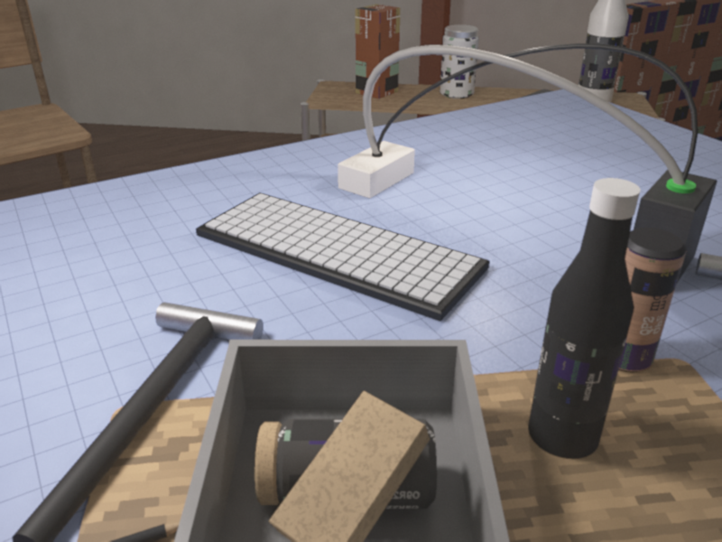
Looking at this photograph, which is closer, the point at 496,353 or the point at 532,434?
the point at 532,434

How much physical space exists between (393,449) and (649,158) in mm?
867

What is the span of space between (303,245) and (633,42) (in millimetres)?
1834

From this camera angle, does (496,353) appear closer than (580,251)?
No

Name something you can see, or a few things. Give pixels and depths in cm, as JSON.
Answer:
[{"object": "keyboard", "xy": [349, 254], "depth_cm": 80.7}, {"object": "box", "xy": [352, 475], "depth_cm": 42.5}, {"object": "bottle", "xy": [586, 330], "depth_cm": 48.3}, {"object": "can", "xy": [650, 292], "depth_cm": 58.9}]

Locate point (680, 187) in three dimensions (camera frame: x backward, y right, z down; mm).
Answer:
(-743, 357, -93)

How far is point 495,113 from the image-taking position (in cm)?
129.9

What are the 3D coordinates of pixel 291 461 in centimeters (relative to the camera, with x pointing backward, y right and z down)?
(-47.0, -4.9, 13.4)

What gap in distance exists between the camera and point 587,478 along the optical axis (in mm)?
533

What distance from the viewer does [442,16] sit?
8.525ft

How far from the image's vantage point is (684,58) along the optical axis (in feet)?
7.773

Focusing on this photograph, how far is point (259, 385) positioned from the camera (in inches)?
22.85

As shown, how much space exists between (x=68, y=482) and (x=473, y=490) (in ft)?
0.988

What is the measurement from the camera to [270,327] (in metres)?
0.707

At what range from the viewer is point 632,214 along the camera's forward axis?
1.481 ft

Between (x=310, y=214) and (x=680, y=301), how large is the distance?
1.519 feet

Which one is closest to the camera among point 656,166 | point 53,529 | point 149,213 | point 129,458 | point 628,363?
point 53,529

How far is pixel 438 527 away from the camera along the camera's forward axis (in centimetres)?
49.0
